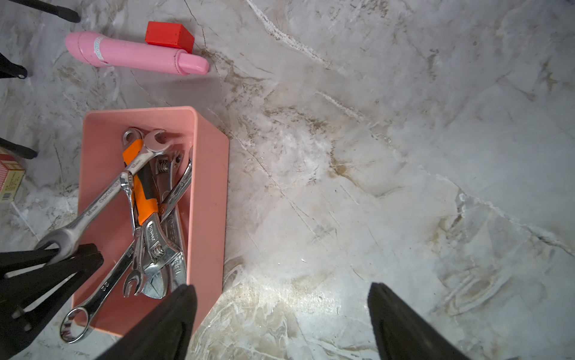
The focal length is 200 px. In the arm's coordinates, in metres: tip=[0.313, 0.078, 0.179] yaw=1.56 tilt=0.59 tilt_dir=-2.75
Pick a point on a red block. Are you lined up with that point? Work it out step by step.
Red block: pixel (164, 34)
Going straight down, the gripper lands at: (317, 232)
Offset right in the image: about -0.206 m
Offset up in the image: about 0.250 m
Image right, in the arm's axes = (cos(yaw), sin(yaw)) = (cos(1.56), sin(1.56)) = (0.011, 1.000)
Image up, in the arm's axes = (-sin(yaw), cos(yaw)) = (-1.000, 0.011)
Move = offset right * image right + offset up * image up = -0.206 * (0.011, 1.000) + 0.250 * (-1.000, 0.011) = (-0.252, -0.203) m
New position = tip + move = (0.313, 0.078) + (-0.252, -0.203) = (0.061, -0.125) m
Length of the move = sqrt((-0.252)^2 + (-0.203)^2) = 0.324 m
Lined up (within 0.02 m)? 0.324 >= 0.02, so no
